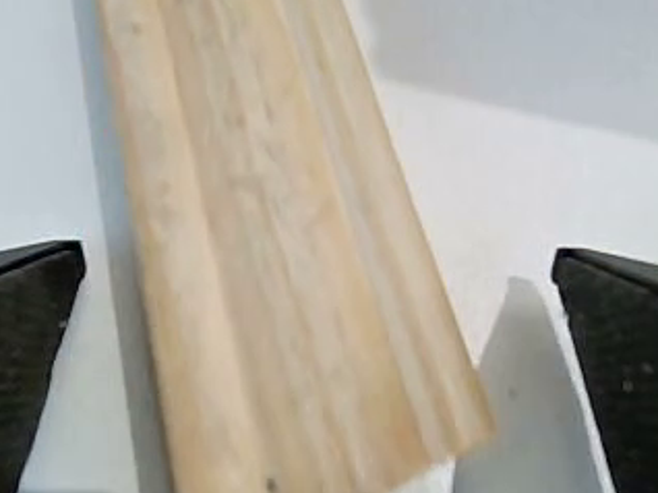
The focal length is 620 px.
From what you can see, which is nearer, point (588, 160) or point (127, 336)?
point (127, 336)

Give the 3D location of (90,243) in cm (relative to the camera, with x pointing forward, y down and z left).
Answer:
(10.1, -0.1, 3.9)

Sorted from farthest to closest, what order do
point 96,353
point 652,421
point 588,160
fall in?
point 588,160
point 96,353
point 652,421

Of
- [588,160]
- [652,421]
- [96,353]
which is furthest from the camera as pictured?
[588,160]

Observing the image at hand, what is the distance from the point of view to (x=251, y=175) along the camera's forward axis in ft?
0.278

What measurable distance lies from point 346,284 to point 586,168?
0.061 metres

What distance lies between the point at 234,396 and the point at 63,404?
31mm

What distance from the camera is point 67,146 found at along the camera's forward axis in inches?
4.19

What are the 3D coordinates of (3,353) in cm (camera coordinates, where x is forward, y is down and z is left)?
(7.4, 1.3, 3.9)

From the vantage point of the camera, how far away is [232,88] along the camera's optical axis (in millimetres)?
90

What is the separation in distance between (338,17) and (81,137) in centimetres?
4.8

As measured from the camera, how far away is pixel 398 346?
8.1 cm

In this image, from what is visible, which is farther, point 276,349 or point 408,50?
point 408,50

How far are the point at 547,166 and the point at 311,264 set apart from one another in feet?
0.189

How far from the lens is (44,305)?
84 millimetres

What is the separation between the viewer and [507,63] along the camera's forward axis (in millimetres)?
124

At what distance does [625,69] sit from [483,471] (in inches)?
3.40

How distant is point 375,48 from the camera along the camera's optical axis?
122 mm

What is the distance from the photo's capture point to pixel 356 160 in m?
0.090

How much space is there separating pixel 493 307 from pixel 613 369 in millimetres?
26

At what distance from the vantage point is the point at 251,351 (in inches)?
3.03

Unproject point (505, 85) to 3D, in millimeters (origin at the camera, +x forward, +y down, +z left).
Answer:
(122, -31, -34)

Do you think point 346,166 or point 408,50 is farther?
point 408,50
